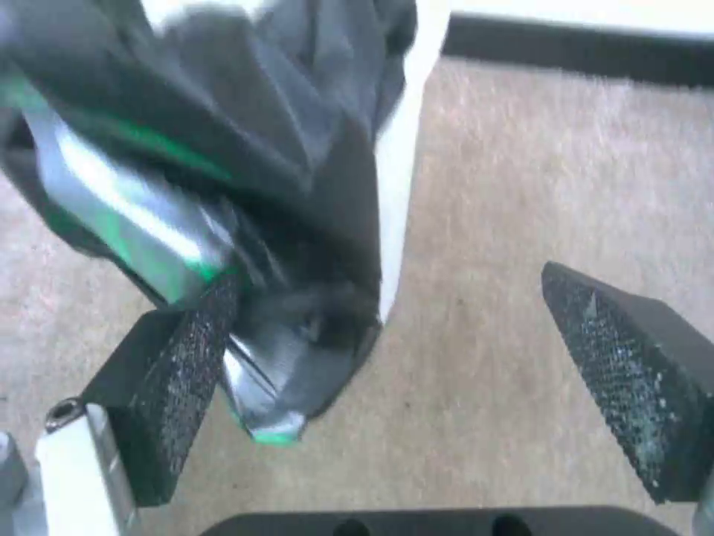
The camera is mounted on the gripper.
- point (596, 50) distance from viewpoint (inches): 20.4
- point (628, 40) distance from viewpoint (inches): 20.0
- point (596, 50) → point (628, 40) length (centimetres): 4.0
